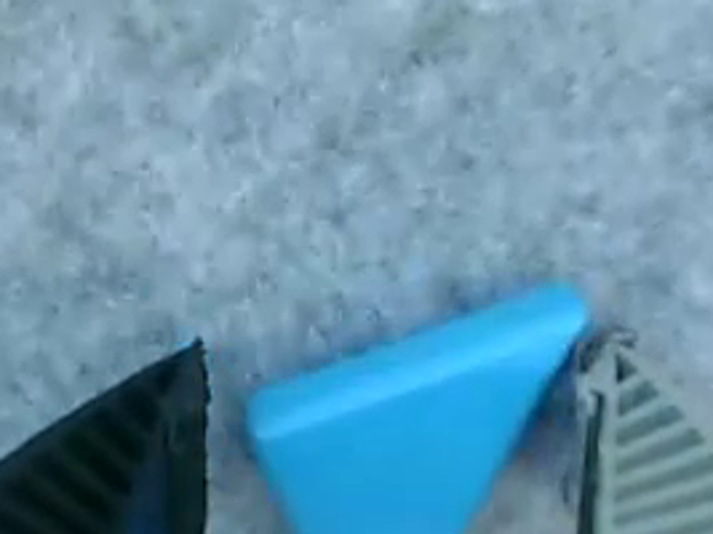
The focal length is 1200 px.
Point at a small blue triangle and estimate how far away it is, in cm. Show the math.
Pixel: (388, 452)
Opposite edges: (288, 378), (488, 492)
Size in pixels = sqrt((488 - 288)**2 + (492 - 378)**2) = 230 px
Physical size ~ 2.2 cm
Depth = focal length * physical size / size in pixels = 1200 * 2.2 / 230 = 11.5 cm
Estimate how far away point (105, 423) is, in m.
0.109
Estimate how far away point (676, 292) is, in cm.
11.7
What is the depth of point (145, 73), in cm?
11.1
